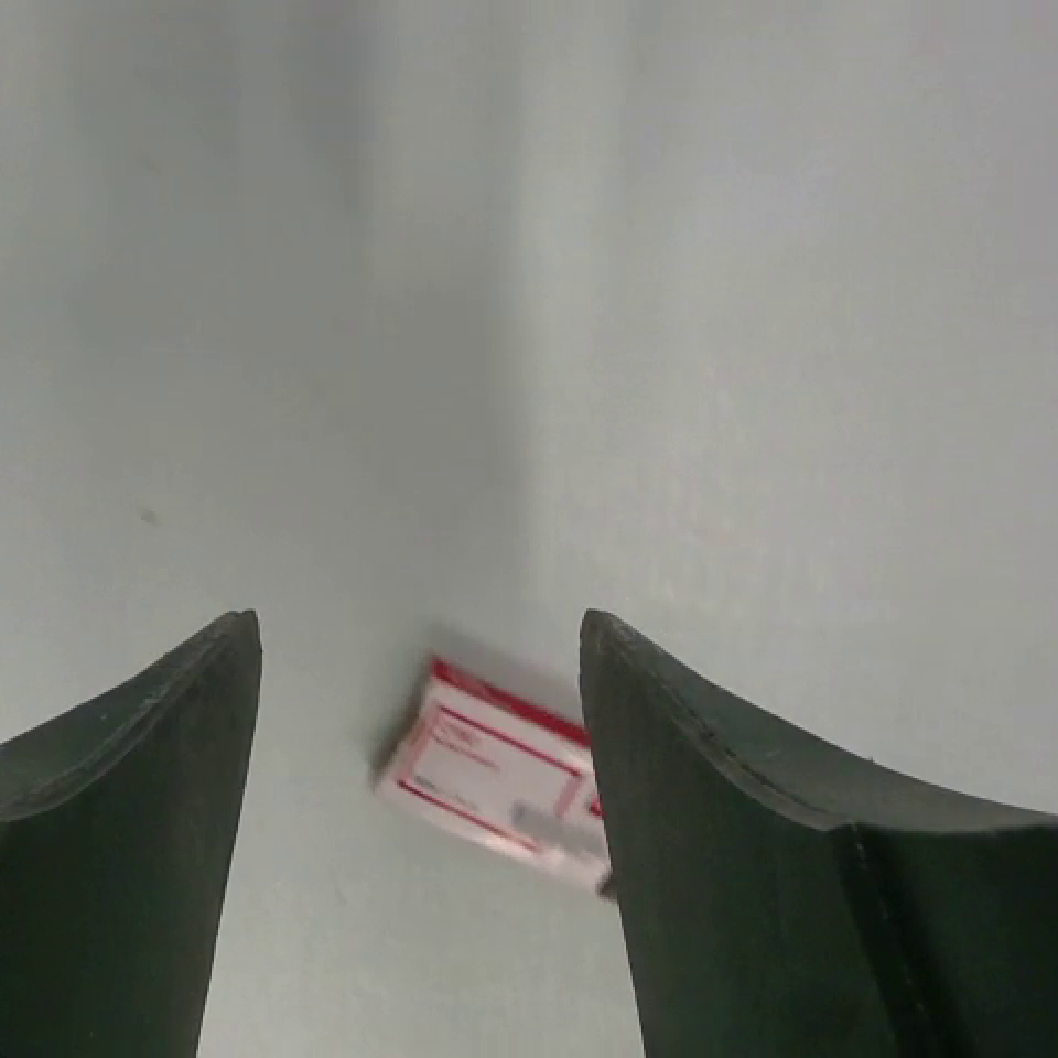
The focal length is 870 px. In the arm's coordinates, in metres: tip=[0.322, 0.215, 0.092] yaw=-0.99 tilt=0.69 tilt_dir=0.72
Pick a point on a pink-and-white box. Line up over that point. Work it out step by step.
Pink-and-white box: pixel (490, 765)
Where the gripper would land: (451, 544)
Gap right in the image ≈ 0.010 m
Gap up in the image ≈ -0.061 m
Image right, in the arm's axes = (cos(yaw), sin(yaw)) = (cos(-0.99), sin(-0.99)) = (0.549, -0.836)
Image up, in the arm's axes = (-sin(yaw), cos(yaw)) = (0.836, 0.549)
Move = gap right · image right + gap up · image up = 0.010 · (0.549, -0.836) + (-0.061) · (0.836, 0.549) = (-0.046, -0.042) m
Goal = tip + move = (0.322, 0.215) + (-0.046, -0.042) = (0.276, 0.173) m
Length of the move = √((-0.046)² + (-0.042)²) = 0.062 m
Lined up already (within 0.02 m)? 0.062 ≥ 0.02, so no
